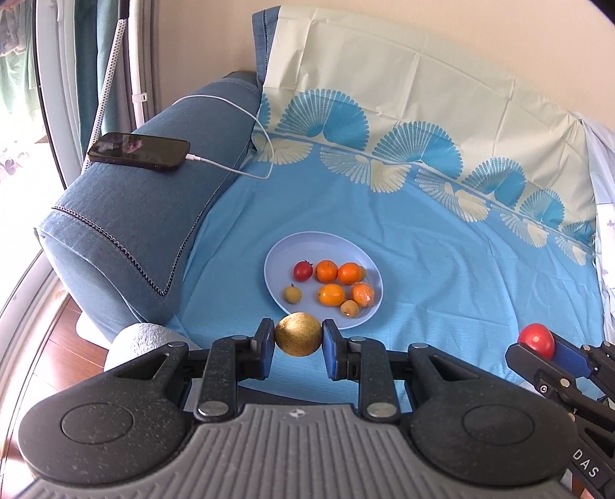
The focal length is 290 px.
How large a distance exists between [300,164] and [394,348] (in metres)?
0.512

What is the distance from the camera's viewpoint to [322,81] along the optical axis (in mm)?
662

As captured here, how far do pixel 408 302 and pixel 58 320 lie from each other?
1.105 meters

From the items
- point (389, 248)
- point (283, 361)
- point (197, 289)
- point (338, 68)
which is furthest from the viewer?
point (338, 68)

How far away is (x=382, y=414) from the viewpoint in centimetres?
5.7

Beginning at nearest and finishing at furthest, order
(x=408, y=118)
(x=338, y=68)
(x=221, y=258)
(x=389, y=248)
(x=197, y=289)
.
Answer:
(x=197, y=289) → (x=221, y=258) → (x=389, y=248) → (x=338, y=68) → (x=408, y=118)

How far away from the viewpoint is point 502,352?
417 millimetres

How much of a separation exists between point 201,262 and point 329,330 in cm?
37.4

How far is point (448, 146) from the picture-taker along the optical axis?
715 mm

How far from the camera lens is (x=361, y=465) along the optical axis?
4.1cm

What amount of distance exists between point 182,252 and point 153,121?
0.270 m

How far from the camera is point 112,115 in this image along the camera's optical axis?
26.67 inches

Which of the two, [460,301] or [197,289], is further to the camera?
[460,301]

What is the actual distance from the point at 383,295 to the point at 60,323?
1.053m

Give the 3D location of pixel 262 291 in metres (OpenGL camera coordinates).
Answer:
(-0.057, -0.053, -0.437)

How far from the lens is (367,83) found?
0.652 metres

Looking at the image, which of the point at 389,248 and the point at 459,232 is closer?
the point at 389,248

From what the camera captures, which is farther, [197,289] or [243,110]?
[243,110]

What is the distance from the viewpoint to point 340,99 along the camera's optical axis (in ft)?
2.255

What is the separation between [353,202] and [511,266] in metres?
0.445

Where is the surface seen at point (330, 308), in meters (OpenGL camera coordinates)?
(0.047, -0.078, -0.432)

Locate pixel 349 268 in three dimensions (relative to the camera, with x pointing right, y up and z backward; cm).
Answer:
(7.8, -1.8, -44.5)

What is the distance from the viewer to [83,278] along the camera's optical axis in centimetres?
27.1
